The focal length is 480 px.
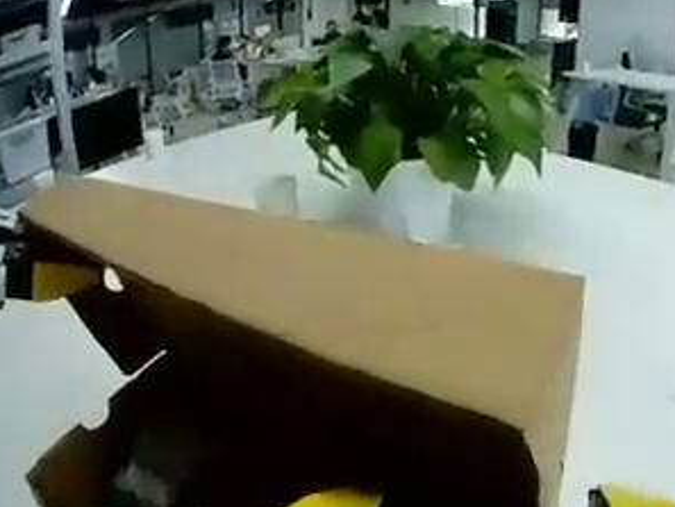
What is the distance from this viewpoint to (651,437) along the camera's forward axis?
29.7cm

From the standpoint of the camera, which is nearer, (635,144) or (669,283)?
(669,283)

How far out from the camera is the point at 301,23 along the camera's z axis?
5.859 meters

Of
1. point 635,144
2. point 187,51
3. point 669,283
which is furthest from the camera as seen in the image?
point 187,51

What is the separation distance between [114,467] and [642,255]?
648 mm

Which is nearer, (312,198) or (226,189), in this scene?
(312,198)

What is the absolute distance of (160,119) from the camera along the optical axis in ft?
16.316

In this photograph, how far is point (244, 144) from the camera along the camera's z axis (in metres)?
1.377

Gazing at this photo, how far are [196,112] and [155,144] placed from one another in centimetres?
401.1

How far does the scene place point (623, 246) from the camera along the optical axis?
0.584 m

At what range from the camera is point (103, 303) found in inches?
12.05

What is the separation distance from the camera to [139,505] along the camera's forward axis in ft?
0.874

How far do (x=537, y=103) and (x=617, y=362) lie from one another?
0.334m

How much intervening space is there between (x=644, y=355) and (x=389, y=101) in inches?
15.49

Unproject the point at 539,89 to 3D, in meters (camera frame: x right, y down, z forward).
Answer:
(0.244, -0.211, 0.542)

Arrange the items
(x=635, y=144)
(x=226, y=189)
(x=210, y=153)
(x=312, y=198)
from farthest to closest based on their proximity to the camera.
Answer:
(x=635, y=144)
(x=210, y=153)
(x=226, y=189)
(x=312, y=198)

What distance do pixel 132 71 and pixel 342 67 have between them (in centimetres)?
614.3

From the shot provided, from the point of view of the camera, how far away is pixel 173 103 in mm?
4986

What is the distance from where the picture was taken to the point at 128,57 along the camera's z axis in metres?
5.466

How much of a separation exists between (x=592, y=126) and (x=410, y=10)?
3.157 metres

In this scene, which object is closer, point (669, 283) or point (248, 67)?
point (669, 283)

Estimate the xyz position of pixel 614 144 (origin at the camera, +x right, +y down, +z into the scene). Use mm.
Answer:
(2330, -981, 3559)

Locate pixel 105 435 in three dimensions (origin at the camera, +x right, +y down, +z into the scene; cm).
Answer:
(-17.7, 12.3, 30.3)
